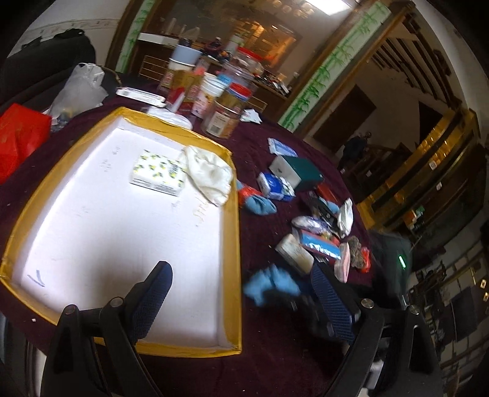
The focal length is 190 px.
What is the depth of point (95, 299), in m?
0.120
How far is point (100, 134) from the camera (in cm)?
20.5
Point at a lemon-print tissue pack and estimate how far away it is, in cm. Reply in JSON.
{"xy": [157, 172], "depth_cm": 22.5}
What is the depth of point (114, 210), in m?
0.186
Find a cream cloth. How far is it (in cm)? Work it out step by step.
Location: (208, 174)
Edges: (194, 185), (222, 159)
Apparent span = sqrt((222 - 194)^2 + (185 - 159)^2) = 38 px
Real span ≈ 6.0 cm
Depth = focal length * real span / apparent span = 190 * 6.0 / 38 = 30.0 cm
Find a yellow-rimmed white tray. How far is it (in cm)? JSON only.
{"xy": [232, 232], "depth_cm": 22.7}
